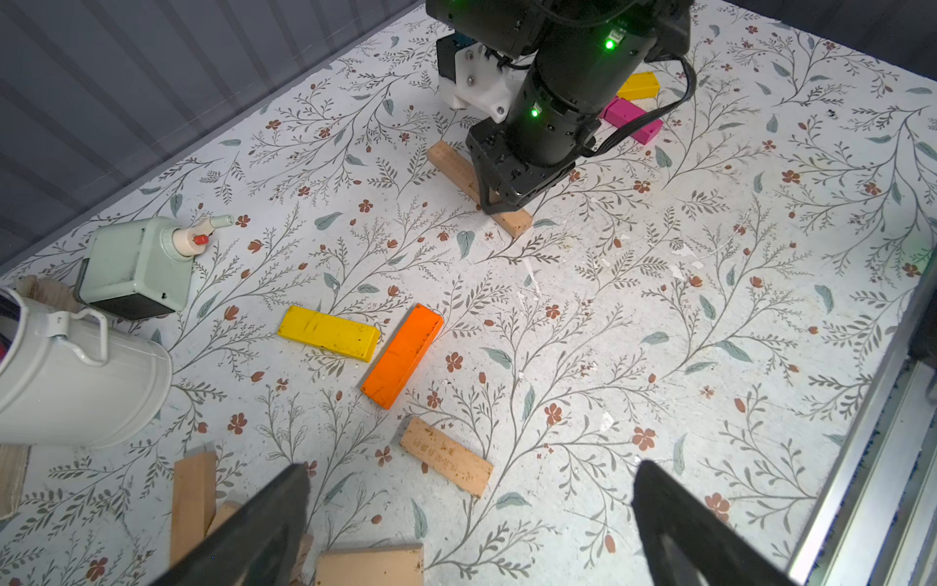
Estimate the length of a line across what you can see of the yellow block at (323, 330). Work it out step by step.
True size: about 9.2 cm
Edges: (283, 319), (375, 345)
Apparent size = sqrt((375 - 283)^2 + (345 - 319)^2) = 96 px
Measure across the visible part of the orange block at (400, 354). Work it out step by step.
True size: about 3.1 cm
Edges: (387, 346), (417, 365)
Apparent size = sqrt((417 - 387)^2 + (365 - 346)^2) = 36 px
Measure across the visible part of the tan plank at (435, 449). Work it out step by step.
True size: about 7.2 cm
Edges: (406, 431), (487, 483)
Apparent size = sqrt((487 - 406)^2 + (483 - 431)^2) = 96 px
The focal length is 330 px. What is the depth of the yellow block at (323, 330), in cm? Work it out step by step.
Distance = focal length * true size / apparent size = 330 * 9.2 / 96 = 31.6 cm
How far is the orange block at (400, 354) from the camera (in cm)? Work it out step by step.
Distance = focal length * true size / apparent size = 330 * 3.1 / 36 = 28.4 cm
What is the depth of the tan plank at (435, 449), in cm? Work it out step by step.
Distance = focal length * true size / apparent size = 330 * 7.2 / 96 = 24.8 cm
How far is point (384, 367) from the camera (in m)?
0.286
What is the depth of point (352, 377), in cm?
29.8
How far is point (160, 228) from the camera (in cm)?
31.7
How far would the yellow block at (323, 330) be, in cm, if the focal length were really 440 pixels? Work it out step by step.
Distance = focal length * true size / apparent size = 440 * 9.2 / 96 = 42.2 cm
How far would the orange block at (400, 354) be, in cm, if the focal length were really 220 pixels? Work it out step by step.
Distance = focal length * true size / apparent size = 220 * 3.1 / 36 = 18.9 cm
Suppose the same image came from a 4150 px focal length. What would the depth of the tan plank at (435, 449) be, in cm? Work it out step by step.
Distance = focal length * true size / apparent size = 4150 * 7.2 / 96 = 311.2 cm
